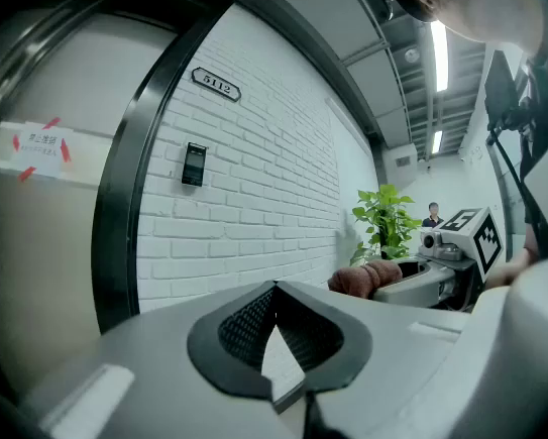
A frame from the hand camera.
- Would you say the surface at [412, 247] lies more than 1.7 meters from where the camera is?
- yes
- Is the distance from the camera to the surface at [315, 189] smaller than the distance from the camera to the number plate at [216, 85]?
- no
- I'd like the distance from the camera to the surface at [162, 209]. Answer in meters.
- 0.422 meters
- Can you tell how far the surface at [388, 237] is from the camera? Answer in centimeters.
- 113.9 centimeters
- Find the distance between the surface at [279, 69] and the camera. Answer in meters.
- 0.918 meters
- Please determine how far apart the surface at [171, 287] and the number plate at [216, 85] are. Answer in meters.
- 0.864 meters
